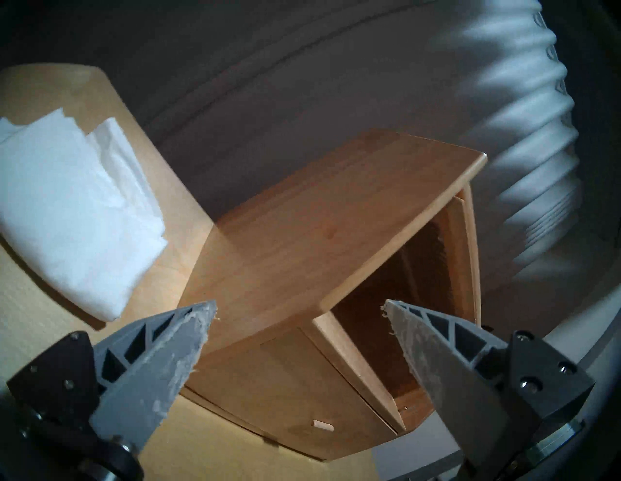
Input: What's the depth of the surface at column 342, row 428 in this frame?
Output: Depth: 29.2cm.
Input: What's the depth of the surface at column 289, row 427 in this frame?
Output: Depth: 26.7cm.
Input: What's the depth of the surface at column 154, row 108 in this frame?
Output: Depth: 79.6cm.
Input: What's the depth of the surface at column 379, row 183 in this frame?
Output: Depth: 26.9cm.
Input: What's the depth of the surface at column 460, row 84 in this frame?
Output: Depth: 96.4cm.
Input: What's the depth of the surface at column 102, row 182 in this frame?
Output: Depth: 19.3cm.
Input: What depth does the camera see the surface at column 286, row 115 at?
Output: It's about 91.4cm away.
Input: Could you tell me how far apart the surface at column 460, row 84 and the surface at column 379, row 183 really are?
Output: My estimate is 116.2cm.
